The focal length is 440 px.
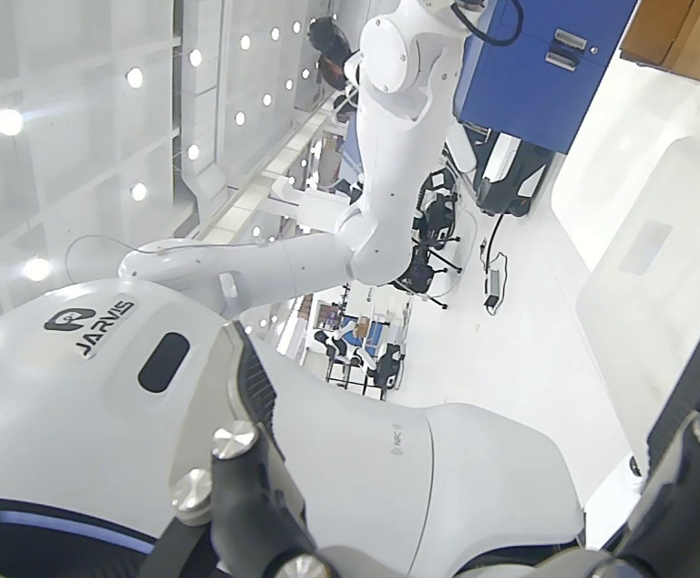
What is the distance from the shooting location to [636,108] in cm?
52.2

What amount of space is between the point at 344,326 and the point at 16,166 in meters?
2.90

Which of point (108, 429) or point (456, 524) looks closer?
point (108, 429)

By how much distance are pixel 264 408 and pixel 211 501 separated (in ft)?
0.09

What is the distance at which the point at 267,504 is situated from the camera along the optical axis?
0.248ft

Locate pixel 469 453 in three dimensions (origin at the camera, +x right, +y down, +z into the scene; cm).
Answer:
(13.3, 18.0, 45.5)

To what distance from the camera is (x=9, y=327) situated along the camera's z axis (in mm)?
415

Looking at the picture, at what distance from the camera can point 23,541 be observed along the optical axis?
0.33 meters

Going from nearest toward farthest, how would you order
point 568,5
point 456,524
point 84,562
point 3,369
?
point 84,562 < point 3,369 < point 456,524 < point 568,5

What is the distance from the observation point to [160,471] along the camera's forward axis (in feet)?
1.17

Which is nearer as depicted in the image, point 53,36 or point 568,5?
point 568,5

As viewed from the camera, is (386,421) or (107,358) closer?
(107,358)

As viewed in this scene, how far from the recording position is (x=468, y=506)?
1.381 feet

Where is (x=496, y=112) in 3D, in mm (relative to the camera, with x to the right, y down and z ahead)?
(479, -574, 1347)

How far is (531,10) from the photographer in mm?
1204

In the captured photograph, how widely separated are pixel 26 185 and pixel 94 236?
2.721ft

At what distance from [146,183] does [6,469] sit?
523.6 centimetres

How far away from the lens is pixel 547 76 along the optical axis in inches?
49.86

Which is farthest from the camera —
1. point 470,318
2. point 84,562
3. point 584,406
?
point 470,318

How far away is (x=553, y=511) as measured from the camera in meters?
0.44

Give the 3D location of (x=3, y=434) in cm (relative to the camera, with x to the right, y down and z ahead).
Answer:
(-23.7, 10.0, 33.9)

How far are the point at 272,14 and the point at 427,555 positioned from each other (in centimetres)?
690.0

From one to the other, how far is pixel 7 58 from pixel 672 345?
172.34 inches
